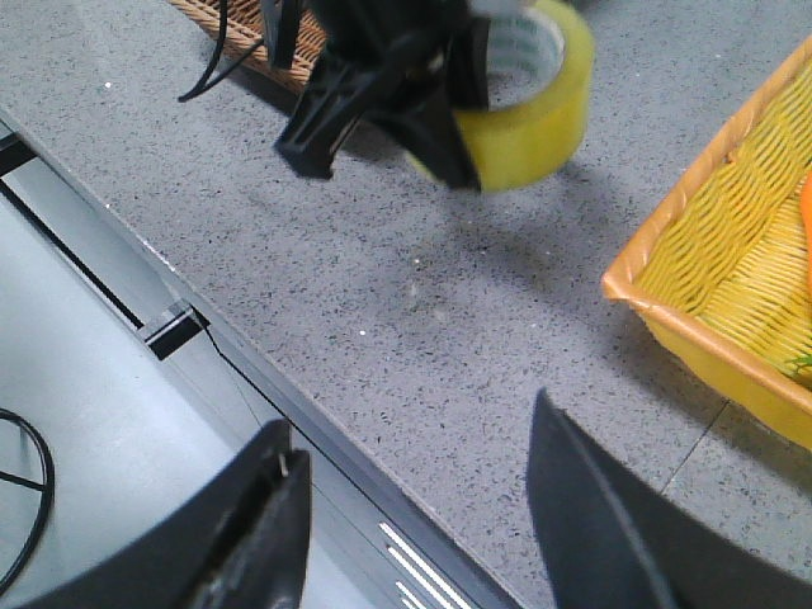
<question>Pulling the tape at [542, 45] to centre it in the picture: is the trailing edge its right or left side?</question>
<answer>right</answer>
<question>Starting from the centre of the picture, which direction leads away from the tape at [542, 45], right or left?</question>
<answer>left</answer>
